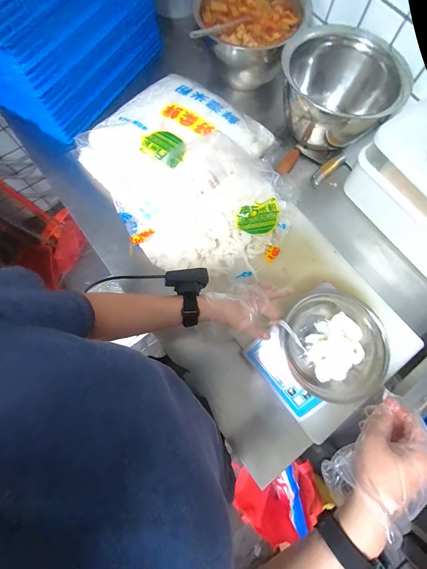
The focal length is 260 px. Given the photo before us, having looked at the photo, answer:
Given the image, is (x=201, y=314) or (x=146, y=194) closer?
(x=201, y=314)

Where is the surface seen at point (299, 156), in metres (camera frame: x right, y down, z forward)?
(0.230, -0.344, 0.687)

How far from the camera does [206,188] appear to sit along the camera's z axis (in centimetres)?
58.3

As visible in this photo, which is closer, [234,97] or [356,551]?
[356,551]

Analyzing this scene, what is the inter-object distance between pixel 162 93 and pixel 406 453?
820 millimetres

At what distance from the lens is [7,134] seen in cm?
114.4

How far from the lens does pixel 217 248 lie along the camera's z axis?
1.900ft

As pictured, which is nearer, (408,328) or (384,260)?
(408,328)

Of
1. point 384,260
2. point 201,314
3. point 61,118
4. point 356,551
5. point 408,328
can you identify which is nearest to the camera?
point 356,551

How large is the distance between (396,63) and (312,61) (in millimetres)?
179

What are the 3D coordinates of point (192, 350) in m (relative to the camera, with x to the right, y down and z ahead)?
(-0.056, 0.177, 0.693)

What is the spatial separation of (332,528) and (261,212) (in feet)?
1.692

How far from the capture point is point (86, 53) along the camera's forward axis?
604mm

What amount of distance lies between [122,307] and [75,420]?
223 millimetres

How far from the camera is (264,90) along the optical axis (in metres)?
0.751

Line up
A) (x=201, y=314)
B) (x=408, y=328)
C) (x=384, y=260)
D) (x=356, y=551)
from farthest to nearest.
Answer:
1. (x=384, y=260)
2. (x=408, y=328)
3. (x=201, y=314)
4. (x=356, y=551)

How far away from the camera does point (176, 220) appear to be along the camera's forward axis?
569mm

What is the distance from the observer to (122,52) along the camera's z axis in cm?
68.1

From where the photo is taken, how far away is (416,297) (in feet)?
2.193

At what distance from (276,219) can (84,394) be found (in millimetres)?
495

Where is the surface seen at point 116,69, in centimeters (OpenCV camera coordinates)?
(-26.0, -58.0, 69.2)

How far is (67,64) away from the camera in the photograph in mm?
584

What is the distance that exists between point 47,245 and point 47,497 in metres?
1.485
